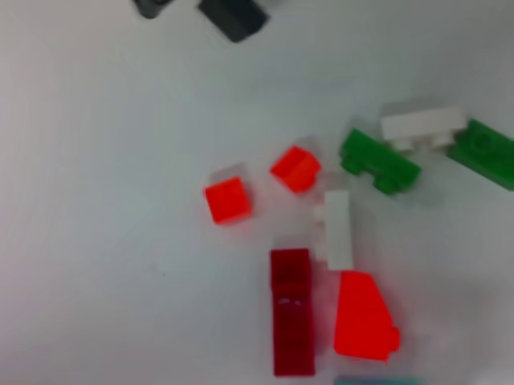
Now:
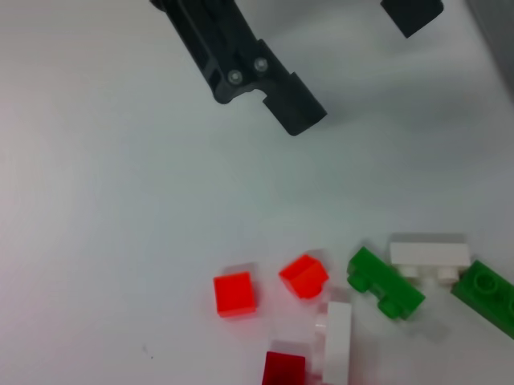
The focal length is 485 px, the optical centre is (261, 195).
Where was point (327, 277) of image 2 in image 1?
[319, 166]
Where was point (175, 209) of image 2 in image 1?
[144, 120]
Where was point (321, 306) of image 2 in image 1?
[317, 196]
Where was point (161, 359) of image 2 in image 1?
[166, 275]
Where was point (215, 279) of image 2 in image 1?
[206, 190]
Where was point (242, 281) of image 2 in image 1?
[233, 186]
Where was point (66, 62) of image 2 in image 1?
out of view
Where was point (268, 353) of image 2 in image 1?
[271, 251]
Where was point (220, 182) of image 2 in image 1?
[186, 81]
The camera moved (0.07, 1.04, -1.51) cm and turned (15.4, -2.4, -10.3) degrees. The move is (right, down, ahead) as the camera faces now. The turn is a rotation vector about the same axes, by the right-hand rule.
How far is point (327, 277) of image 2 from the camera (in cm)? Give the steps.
Match in image 1: (319, 166)
Lens distortion: small
Corrected for the turn = (319, 166) rotated by (-15.4, 2.4, 10.3) degrees = (334, 311)
Shift in y = 311 - 277 = 34 px
Pixels from centre = 311 - 195 = 116 px
Depth = (focal length * move down - pixels from centre * move ahead) / shift = (485 * 1.04 - 116 * (-1.51)) / 34 = (504.4 - (-175.16)) / 34 = 679.56 / 34 = 20.0 cm
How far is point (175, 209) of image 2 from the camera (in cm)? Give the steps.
Match in image 1: (144, 120)
Lens distortion: small
Corrected for the turn = (144, 120) rotated by (-15.4, 2.4, 10.3) degrees = (170, 233)
Shift in y = 233 - 209 = 24 px
Pixels from centre = 233 - 195 = 38 px
Depth = (focal length * move down - pixels from centre * move ahead) / shift = (485 * 1.04 - 38 * (-1.51)) / 24 = (504.4 - (-57.38)) / 24 = 561.78 / 24 = 23.4 cm
